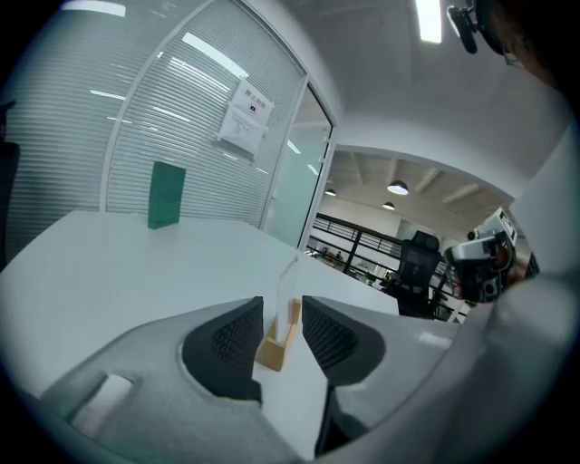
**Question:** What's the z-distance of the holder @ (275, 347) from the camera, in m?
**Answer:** 0.146

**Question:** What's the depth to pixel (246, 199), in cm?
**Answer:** 103.0

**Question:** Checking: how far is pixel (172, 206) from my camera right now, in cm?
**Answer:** 48.4

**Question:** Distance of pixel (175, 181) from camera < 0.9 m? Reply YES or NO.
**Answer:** YES

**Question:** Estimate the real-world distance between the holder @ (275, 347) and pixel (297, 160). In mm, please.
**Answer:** 1628

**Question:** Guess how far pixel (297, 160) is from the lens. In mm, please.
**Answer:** 1465

